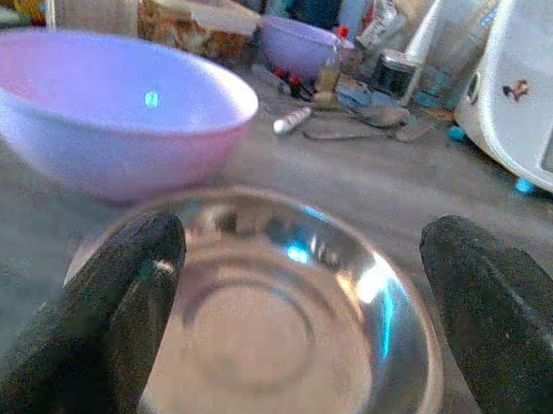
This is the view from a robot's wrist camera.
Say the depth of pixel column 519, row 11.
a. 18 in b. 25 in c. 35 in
a
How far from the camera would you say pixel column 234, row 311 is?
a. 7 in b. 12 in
a
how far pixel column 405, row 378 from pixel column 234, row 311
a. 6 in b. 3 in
b
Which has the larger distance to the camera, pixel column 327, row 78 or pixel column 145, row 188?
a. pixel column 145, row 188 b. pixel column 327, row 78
b
